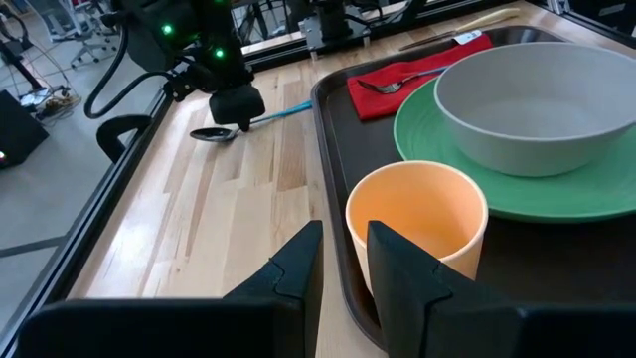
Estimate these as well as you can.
wrist-cam gripper alignment to the fork: Right 8.4 centimeters, up 2.1 centimeters.
delta to the white bowl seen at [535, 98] (gripper frame): Right 23.2 centimeters, up 2.1 centimeters, forward 27.5 centimeters.
depth reading for the fork: 47.7 centimeters.
the orange cup offset from gripper (L/R): Right 6.5 centimeters.
the orange cup forward separation from fingertips along the tool axis: 13.1 centimeters.
